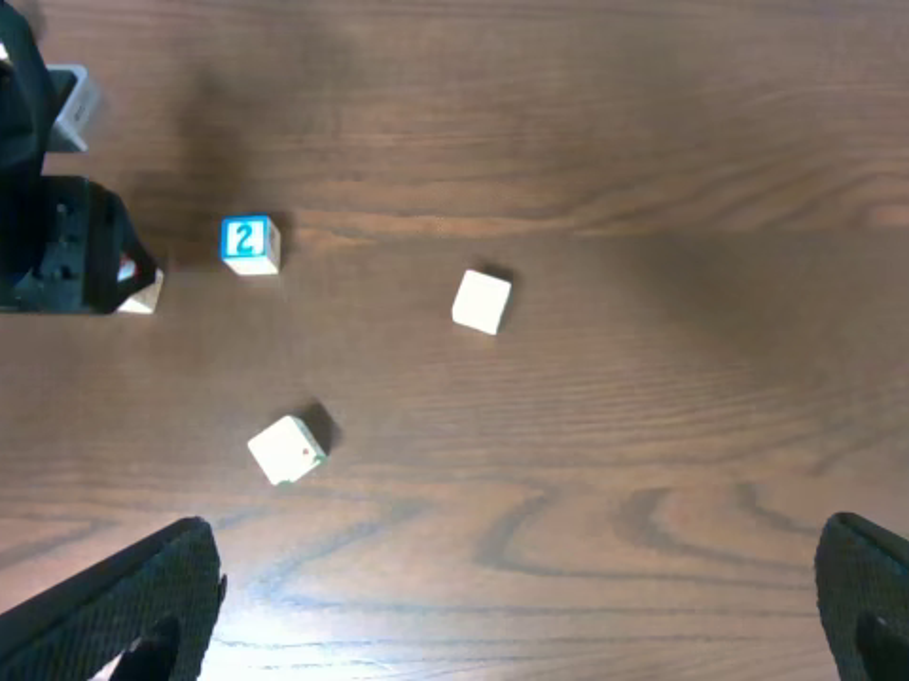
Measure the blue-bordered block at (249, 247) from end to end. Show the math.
Physical span: about 4.0 cm
Edge pixels: (249, 216), (249, 275)
Span in pixels = 275 - 216 = 59 px
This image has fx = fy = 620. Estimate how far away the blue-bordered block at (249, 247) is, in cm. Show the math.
Depth = focal length * physical span / span in pixels = 620 * 4.0 / 59 = 42.0 cm
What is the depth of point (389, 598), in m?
0.38
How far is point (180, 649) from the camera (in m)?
0.09
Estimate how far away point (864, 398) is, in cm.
42.9
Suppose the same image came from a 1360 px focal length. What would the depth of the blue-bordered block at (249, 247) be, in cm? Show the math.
Depth = focal length * physical span / span in pixels = 1360 * 4.0 / 59 = 92.2 cm
